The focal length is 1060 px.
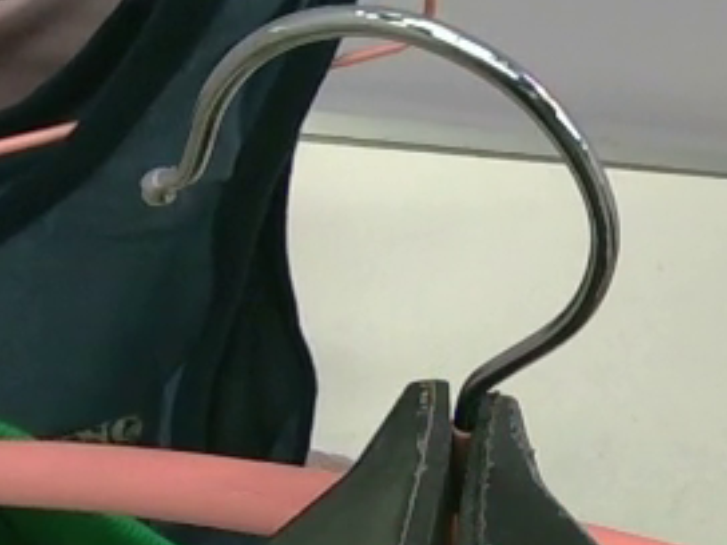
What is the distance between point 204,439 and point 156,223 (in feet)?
0.449

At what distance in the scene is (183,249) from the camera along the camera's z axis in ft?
1.315

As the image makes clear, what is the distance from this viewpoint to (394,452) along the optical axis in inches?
4.44

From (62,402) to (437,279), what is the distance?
1.106 feet

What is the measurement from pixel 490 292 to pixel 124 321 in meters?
0.360

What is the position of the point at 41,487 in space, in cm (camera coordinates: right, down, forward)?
(-4.5, 3.1, 15.6)

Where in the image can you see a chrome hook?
(570,145)

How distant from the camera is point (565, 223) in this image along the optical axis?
77.5 centimetres

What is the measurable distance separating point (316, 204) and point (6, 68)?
396 mm

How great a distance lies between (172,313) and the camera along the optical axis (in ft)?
1.392

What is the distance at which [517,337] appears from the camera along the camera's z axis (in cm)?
71.3

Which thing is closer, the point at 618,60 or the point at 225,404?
the point at 225,404

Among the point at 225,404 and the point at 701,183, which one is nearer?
the point at 225,404

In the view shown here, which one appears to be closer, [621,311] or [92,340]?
[92,340]

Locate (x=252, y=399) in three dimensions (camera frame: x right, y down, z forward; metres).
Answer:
(-0.050, 0.059, 0.494)

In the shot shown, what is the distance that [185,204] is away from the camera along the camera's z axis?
37.1 centimetres

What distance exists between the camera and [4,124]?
1.091ft

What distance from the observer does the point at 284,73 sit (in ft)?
1.091
